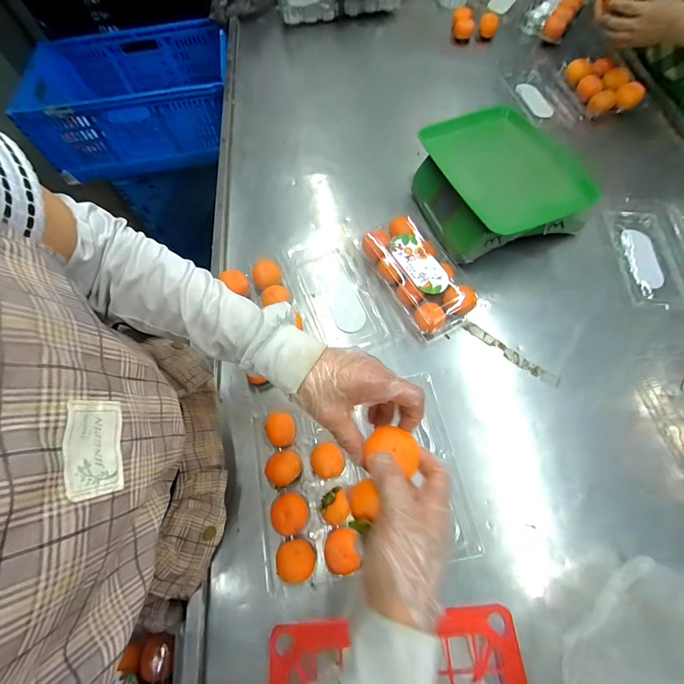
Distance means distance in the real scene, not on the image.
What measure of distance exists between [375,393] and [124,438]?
0.190 metres

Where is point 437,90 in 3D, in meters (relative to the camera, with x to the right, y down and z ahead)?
(0.289, -0.763, 1.008)

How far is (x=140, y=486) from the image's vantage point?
0.217 m

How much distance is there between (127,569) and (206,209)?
127.2cm

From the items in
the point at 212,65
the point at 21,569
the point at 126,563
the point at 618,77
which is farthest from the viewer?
the point at 212,65

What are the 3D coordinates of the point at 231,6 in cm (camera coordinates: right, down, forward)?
(-33.9, -102.7, 101.5)

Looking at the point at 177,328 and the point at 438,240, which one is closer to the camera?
the point at 177,328

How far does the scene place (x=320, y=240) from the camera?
69.9 cm

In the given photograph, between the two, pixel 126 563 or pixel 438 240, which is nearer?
pixel 126 563

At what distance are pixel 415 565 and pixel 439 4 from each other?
5.187ft

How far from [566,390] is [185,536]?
0.600 m

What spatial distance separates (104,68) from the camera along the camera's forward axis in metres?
1.128

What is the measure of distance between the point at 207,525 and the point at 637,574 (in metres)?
0.537

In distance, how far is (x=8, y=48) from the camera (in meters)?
1.299

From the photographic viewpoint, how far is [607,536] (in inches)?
19.16

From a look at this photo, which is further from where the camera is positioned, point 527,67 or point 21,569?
point 527,67

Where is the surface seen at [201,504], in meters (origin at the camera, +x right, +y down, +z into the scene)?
(-0.163, 0.188, 0.385)

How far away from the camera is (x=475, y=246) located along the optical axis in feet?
1.999

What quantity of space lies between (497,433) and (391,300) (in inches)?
11.25

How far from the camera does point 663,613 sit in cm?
38.1

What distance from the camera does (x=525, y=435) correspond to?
53.8cm

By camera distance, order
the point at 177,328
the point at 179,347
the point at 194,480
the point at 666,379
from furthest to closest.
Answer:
1. the point at 666,379
2. the point at 179,347
3. the point at 194,480
4. the point at 177,328

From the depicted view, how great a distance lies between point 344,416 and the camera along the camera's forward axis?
1.001 ft
